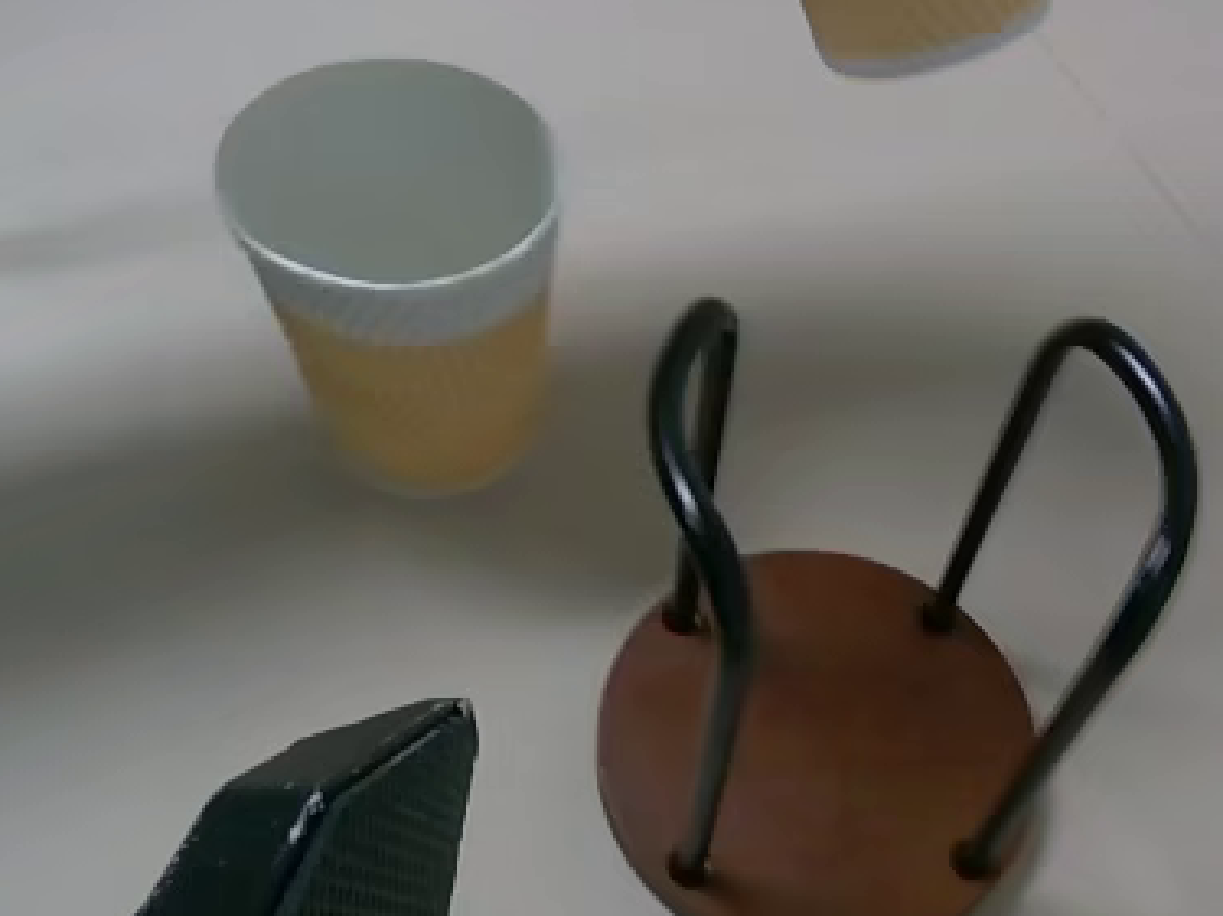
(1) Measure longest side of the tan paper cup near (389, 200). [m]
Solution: about 0.100 metres
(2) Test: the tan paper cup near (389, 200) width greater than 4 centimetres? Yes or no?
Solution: yes
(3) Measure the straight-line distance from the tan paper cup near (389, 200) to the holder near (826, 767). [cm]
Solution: about 17.1 centimetres
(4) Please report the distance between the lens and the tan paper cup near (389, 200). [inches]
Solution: about 12.1 inches
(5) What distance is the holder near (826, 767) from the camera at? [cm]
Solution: about 30.0 centimetres
